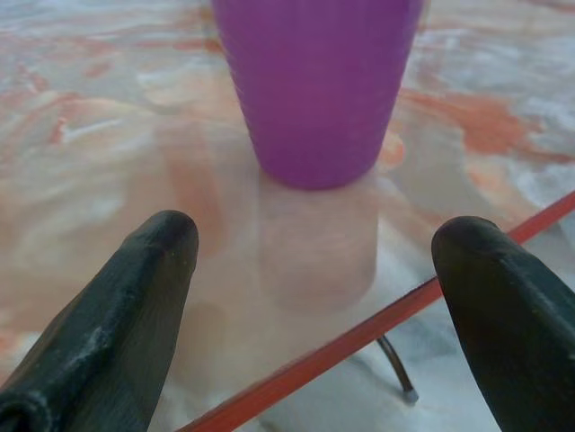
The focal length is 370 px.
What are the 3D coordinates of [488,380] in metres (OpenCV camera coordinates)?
(0.040, 0.034, 0.074)

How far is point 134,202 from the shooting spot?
5.95 inches

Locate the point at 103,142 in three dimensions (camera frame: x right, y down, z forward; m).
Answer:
(-0.096, -0.036, 0.188)

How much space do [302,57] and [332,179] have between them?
5.2 cm

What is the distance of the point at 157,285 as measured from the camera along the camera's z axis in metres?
0.07

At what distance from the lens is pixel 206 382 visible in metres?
0.10

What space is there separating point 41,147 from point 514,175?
0.742 ft

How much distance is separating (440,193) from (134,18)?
0.36 m

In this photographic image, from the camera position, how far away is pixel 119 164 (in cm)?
17.2

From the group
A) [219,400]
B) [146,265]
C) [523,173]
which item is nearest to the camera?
[146,265]

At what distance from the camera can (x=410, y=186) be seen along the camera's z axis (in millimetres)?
147

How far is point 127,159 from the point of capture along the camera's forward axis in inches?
6.86

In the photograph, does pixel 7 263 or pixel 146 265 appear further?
pixel 7 263

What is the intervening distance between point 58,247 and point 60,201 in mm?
29

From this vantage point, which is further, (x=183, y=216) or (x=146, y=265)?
(x=183, y=216)

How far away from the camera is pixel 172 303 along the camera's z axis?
8.1 centimetres

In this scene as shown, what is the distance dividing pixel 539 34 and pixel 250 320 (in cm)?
30.2

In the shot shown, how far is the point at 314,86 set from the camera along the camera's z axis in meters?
0.11

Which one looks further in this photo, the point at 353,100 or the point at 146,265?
the point at 353,100

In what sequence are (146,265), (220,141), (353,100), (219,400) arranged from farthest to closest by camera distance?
(220,141)
(353,100)
(219,400)
(146,265)

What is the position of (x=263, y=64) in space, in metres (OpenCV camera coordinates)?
(-0.008, -0.045, 0.111)

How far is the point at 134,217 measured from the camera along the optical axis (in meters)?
0.14
